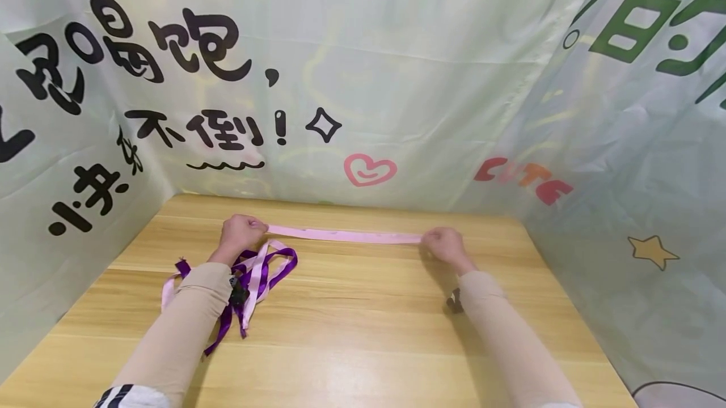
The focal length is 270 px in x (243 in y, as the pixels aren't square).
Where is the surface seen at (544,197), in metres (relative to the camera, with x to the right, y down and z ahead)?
(0.473, -0.017, 0.675)

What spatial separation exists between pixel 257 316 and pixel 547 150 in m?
0.715

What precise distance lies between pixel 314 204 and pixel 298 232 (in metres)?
0.142

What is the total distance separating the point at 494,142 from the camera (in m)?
0.575

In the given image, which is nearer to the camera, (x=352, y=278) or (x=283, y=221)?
(x=352, y=278)

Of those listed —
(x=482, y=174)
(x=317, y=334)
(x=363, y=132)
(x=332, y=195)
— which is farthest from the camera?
(x=332, y=195)

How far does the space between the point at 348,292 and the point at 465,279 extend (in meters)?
0.237

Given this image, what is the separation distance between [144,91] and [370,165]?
46.4 cm

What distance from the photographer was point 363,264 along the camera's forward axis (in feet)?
2.023

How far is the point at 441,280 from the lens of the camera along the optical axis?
60.0 centimetres

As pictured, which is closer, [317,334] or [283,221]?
[317,334]

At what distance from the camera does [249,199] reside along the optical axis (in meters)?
0.759

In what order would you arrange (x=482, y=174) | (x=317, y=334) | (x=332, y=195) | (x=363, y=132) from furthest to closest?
1. (x=332, y=195)
2. (x=482, y=174)
3. (x=363, y=132)
4. (x=317, y=334)

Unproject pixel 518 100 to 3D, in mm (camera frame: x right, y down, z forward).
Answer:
(300, -214, 498)

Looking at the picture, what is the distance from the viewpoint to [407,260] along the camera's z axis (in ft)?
2.101

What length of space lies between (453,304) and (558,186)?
405mm

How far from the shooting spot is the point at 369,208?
2.591ft

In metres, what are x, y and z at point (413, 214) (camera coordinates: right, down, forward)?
(0.164, 0.036, 0.786)

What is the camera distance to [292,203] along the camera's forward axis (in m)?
0.774

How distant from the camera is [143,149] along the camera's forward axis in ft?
1.945

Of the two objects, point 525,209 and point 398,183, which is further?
point 525,209

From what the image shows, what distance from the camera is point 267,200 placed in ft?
2.508

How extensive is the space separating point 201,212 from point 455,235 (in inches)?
25.38
